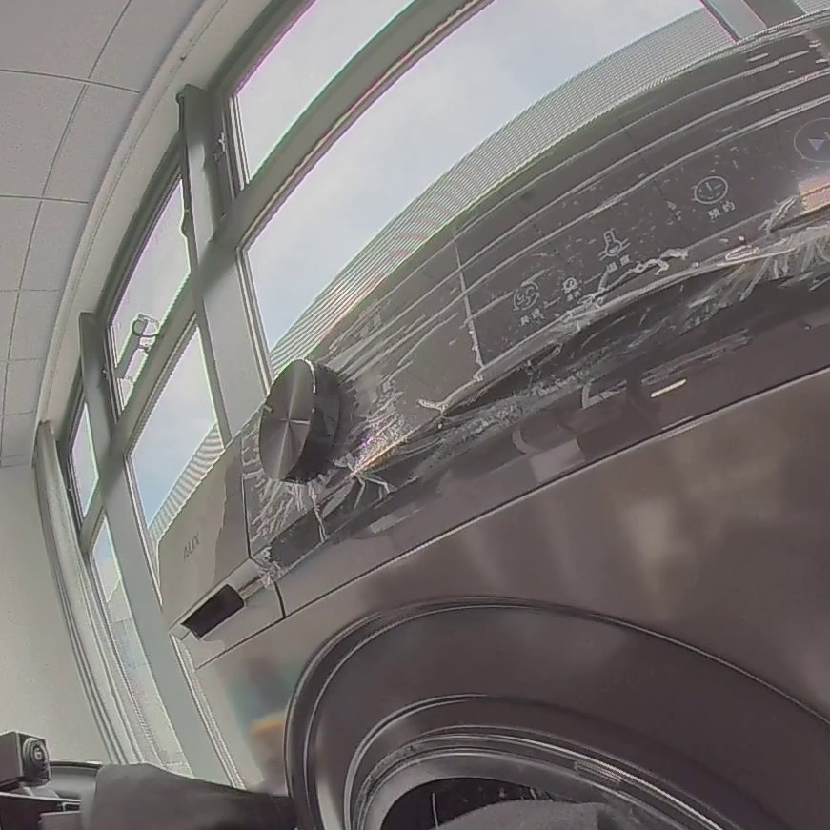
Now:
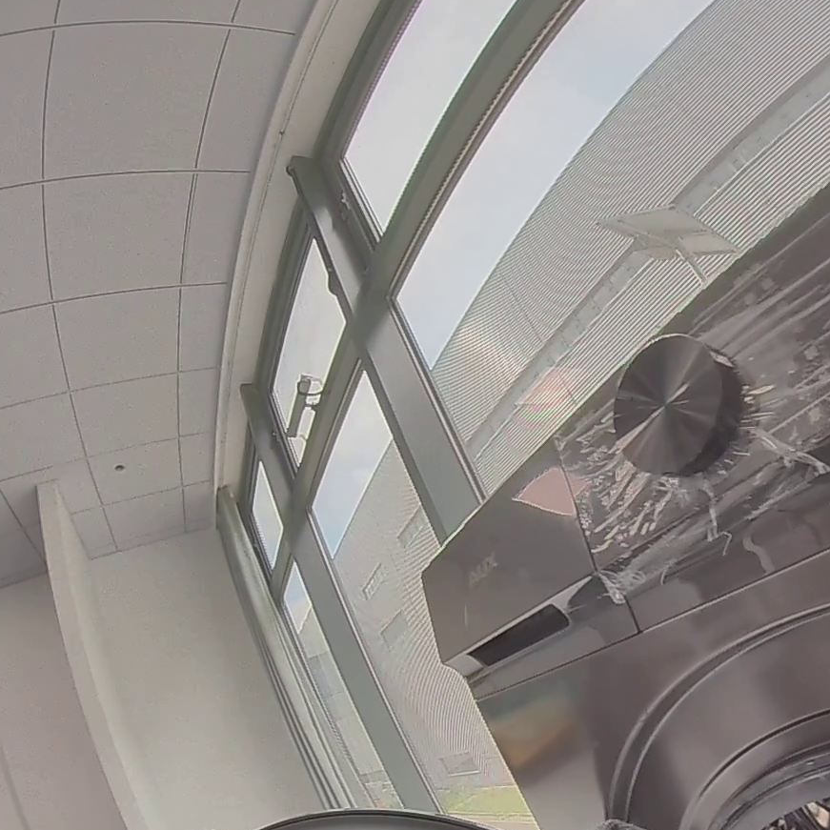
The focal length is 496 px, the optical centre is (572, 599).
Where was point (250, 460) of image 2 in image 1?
[76, 396]
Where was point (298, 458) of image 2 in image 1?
[124, 401]
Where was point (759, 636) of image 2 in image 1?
[359, 629]
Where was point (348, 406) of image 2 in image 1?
[180, 354]
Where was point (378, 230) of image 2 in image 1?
[245, 178]
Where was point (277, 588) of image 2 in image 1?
[86, 539]
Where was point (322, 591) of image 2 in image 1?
[130, 548]
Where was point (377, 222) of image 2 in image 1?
[246, 170]
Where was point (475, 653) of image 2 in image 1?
[187, 623]
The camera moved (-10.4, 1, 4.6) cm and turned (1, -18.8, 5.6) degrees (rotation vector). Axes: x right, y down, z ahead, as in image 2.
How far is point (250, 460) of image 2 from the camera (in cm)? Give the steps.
Match in image 1: (76, 396)
Lens distortion: too large to triangulate
Estimated depth ≈ 289.2 cm
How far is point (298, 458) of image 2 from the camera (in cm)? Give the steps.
Match in image 1: (124, 401)
Lens distortion: too large to triangulate
Estimated depth ≈ 233.7 cm
